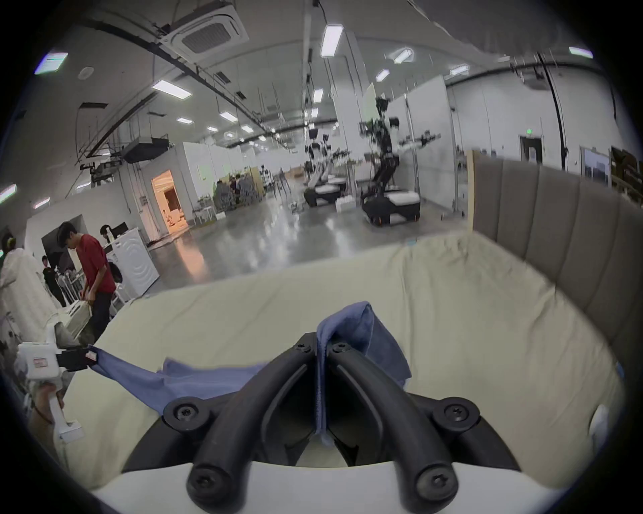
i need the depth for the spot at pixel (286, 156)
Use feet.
19.3 ft
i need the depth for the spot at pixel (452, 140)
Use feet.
5.2 ft
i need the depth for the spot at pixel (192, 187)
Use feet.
16.9 ft
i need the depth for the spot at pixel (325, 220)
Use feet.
9.2 ft
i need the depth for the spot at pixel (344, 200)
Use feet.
9.9 ft
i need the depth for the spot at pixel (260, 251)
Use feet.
7.5 ft
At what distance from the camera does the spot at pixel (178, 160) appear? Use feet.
15.5 ft
